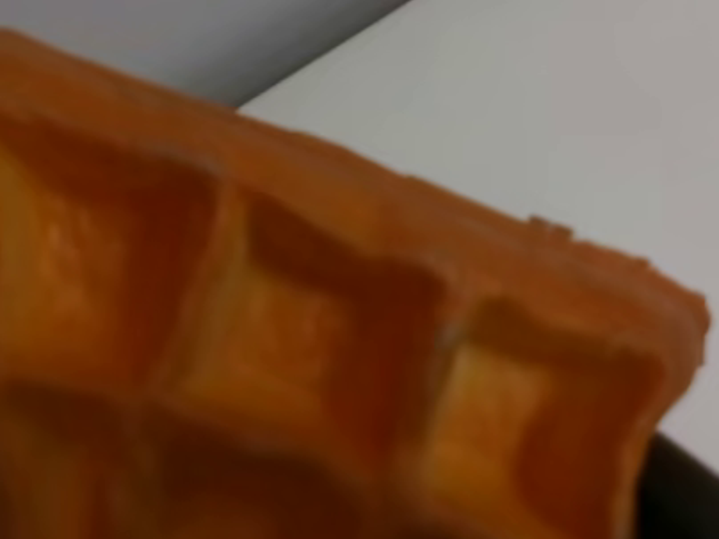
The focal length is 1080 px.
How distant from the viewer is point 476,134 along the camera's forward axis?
0.988ft

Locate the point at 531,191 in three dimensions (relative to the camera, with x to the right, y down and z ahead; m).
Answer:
(0.047, -0.021, 0.296)

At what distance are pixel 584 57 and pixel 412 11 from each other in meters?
0.051

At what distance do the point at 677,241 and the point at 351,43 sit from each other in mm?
105

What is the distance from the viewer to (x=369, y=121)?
302mm

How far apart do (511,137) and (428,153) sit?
2.4 centimetres

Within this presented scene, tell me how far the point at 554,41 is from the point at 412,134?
0.165ft

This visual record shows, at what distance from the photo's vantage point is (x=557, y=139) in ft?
0.986

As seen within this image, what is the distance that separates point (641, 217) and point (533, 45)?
0.059 metres

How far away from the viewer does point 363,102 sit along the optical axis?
11.96 inches

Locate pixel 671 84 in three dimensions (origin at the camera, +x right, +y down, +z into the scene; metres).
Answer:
(0.087, -0.052, 0.304)

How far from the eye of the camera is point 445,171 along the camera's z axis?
297 mm

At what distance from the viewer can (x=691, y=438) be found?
0.275 m

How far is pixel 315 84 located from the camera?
1.004 feet

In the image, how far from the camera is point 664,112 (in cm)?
30.2

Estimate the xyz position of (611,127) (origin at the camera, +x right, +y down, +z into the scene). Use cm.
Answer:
(7.0, -3.9, 30.1)

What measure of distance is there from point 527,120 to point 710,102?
50 mm

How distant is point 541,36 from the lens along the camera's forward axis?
311 millimetres
